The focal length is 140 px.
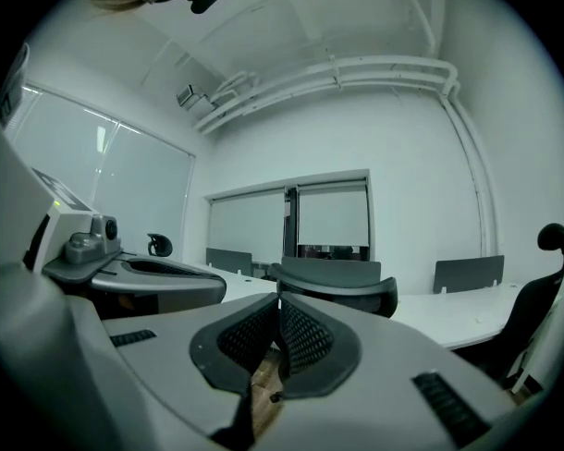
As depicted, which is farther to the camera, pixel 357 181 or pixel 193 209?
pixel 193 209

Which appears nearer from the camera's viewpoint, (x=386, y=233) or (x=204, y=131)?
(x=386, y=233)

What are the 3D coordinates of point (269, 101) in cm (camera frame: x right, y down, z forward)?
(-15.4, -151.4, 136.1)

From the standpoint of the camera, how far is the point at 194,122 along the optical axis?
68.95 inches

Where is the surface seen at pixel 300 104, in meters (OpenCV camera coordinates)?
(0.230, -1.546, 1.450)

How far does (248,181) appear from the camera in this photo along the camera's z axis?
63.80 inches

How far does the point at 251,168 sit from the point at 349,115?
126.9 centimetres

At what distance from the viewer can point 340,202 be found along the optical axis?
131.4cm

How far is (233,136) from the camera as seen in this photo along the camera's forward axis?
1.92 metres

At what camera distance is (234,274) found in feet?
4.72

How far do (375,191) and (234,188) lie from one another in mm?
1567

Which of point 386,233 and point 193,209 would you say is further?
point 193,209

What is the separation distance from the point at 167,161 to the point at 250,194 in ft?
4.24

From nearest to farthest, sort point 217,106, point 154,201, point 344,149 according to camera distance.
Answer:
point 344,149, point 154,201, point 217,106

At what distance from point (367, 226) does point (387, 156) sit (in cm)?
66.6

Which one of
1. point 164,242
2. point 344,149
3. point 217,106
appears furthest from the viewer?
point 217,106

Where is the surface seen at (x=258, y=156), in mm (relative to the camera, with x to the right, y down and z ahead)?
(-292, -851, 1610)

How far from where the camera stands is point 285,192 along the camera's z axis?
5.080 feet

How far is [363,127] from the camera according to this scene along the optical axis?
1.09 metres

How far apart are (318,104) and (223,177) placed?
157.6 centimetres

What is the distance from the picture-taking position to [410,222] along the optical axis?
86.9 centimetres

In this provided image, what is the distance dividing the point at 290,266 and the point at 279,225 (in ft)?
1.65

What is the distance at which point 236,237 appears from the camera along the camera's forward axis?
1780 millimetres
